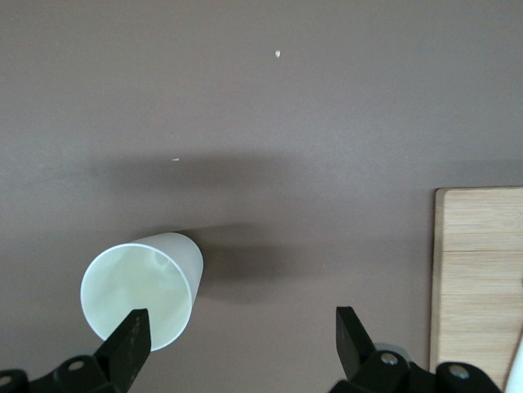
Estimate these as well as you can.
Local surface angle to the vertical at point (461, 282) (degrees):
90
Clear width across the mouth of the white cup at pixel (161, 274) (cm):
7.2
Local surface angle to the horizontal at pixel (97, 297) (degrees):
79
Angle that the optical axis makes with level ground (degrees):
83
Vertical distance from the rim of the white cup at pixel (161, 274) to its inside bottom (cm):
7.7
